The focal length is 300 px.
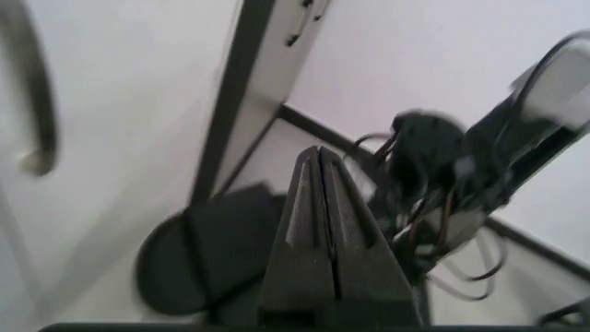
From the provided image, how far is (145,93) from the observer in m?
0.26

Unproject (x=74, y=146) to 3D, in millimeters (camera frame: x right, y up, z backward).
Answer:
(-152, 16, -206)

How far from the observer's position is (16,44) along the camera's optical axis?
139 mm

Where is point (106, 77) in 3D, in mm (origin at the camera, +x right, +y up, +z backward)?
(-129, 64, -204)

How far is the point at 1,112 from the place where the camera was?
0.14 metres

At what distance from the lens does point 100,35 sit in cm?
18.8

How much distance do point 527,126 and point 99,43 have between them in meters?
0.43

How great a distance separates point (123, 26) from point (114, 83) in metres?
0.04

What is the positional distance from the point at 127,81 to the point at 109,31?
0.04 meters

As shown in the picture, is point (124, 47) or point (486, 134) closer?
point (124, 47)

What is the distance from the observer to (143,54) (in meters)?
0.24

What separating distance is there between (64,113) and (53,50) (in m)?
0.04

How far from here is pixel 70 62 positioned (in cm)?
17.1

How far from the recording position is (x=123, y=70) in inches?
8.64

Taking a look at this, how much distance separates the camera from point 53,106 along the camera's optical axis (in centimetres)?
17.1

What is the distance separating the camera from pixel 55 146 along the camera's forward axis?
0.609 ft

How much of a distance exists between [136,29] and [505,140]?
0.40 m

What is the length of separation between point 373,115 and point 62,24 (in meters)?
0.99

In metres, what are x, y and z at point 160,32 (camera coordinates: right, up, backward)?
(-0.110, 0.114, -0.247)

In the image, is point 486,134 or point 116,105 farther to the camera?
point 486,134
